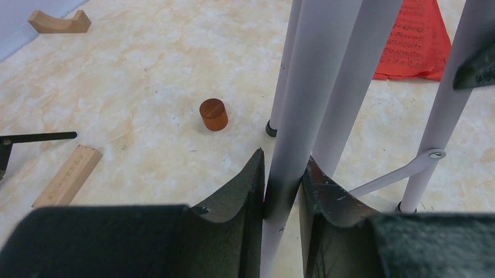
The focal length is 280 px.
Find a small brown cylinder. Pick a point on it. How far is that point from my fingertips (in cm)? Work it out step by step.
Where the fingertips would meet: at (283, 157), depth ≈ 14.9 cm
Small brown cylinder: at (211, 109), depth ≈ 33.0 cm
Ahead = object depth - fingertip depth = 33.0 - 14.9 = 18.1 cm
Right of the fingertips ≈ -8.3 cm
Down from the fingertips ≈ -3.3 cm
Total distance = √(ahead² + right² + down²) = √(18.1² + (-8.3)² + (-3.3)²) = 20.2 cm
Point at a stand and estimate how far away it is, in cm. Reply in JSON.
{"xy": [12, 139], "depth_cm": 28.8}
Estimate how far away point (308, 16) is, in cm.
7.0
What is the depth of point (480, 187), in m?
0.308
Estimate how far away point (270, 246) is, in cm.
13.7
